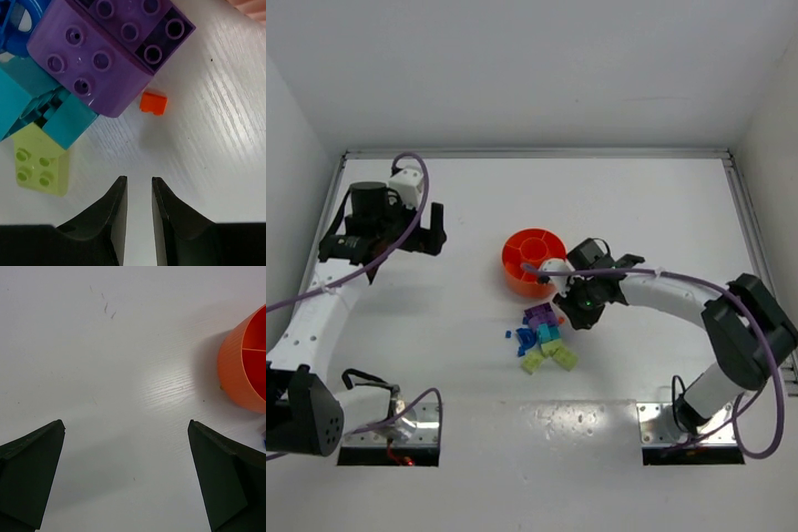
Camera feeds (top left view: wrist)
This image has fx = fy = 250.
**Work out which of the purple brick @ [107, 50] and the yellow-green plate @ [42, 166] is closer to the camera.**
the purple brick

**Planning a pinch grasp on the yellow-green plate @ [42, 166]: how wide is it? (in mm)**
35 mm

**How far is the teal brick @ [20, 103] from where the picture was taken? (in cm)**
10.2 cm

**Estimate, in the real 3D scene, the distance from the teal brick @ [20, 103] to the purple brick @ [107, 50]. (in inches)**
1.8 in

